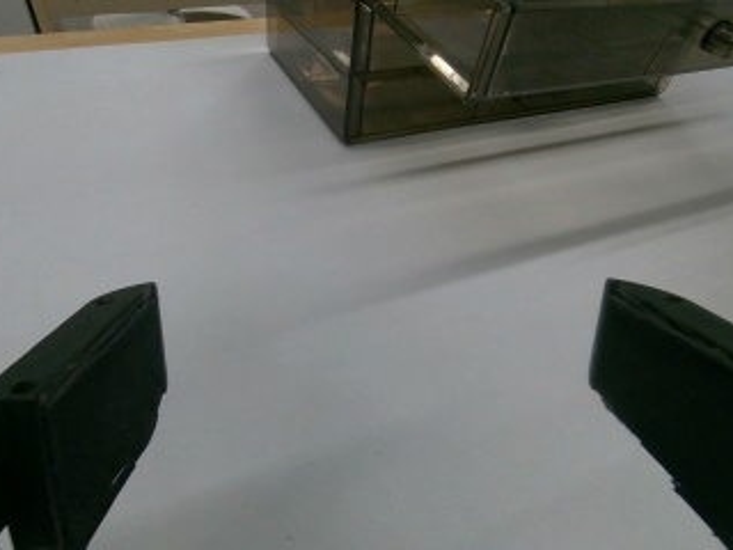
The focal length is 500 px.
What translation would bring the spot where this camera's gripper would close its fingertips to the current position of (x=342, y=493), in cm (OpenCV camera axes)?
(-0.6, 5.2, 2.1)

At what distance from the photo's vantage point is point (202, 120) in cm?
26.6

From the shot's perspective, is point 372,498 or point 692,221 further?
point 692,221

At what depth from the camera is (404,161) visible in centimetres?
25.7

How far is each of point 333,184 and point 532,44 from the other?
108 millimetres

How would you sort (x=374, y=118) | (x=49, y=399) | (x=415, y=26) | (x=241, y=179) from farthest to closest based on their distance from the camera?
(x=374, y=118), (x=241, y=179), (x=415, y=26), (x=49, y=399)

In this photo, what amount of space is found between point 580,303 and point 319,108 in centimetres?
16.9

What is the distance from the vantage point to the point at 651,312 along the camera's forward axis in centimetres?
8.3

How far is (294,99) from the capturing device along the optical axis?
0.963 feet

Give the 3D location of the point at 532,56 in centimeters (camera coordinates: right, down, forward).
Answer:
(5.2, -6.9, 16.1)

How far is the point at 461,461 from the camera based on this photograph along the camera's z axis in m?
0.145

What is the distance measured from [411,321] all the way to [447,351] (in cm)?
1.7

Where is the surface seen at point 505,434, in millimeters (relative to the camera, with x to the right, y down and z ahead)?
(41, 48, 154)

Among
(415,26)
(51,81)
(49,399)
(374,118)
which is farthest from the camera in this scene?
(51,81)

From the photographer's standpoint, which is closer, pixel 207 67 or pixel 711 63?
pixel 711 63

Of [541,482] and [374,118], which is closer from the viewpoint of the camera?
[541,482]

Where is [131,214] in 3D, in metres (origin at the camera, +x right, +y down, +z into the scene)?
(-0.101, -0.026, 0.206)

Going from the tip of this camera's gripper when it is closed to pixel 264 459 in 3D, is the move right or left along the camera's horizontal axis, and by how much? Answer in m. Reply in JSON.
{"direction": "left", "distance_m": 0.029}

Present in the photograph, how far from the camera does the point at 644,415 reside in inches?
3.31

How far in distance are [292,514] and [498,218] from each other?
15.7 centimetres

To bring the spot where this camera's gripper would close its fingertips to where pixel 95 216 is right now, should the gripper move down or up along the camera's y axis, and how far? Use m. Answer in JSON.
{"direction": "up", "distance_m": 0.032}

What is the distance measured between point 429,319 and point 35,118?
0.234m

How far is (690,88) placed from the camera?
14.39 inches

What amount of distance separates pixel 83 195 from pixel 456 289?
6.53 inches

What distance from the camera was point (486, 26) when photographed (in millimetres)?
151

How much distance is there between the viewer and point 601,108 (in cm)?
32.6

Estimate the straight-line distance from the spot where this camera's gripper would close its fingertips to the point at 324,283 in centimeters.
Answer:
7.8
